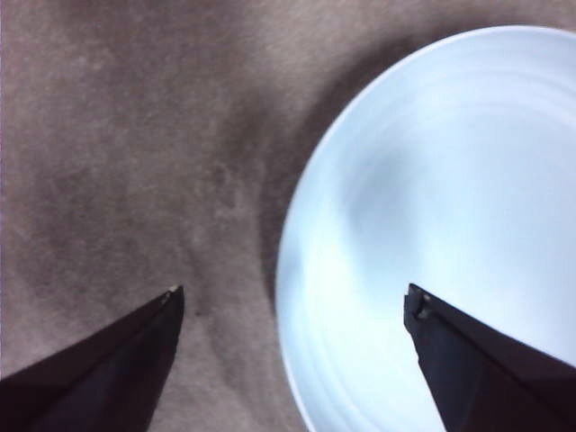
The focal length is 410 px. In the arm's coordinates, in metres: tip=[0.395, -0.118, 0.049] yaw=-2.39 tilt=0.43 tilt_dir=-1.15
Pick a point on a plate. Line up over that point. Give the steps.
Plate: at (436, 186)
Where the gripper would land: (286, 290)
Offset right in the picture ~ 0.068 m
Offset up in the picture ~ 0.041 m
Picture right, in the arm's axes = (cos(yaw), sin(yaw)) = (cos(-2.39), sin(-2.39)) = (-0.731, -0.683)
Picture up, in the arm's axes = (-sin(yaw), cos(yaw)) = (0.683, -0.731)
Move = offset right * picture right + offset up * picture up = 0.068 * (-0.731, -0.683) + 0.041 * (0.683, -0.731) = (-0.022, -0.076) m
New position = tip + move = (0.395, -0.118) + (-0.022, -0.076) = (0.373, -0.194) m
Distance to move = sqrt((-0.022)**2 + (-0.076)**2) = 0.079 m
Lined up before moving (within 0.02 m)? 0.079 >= 0.02, so no
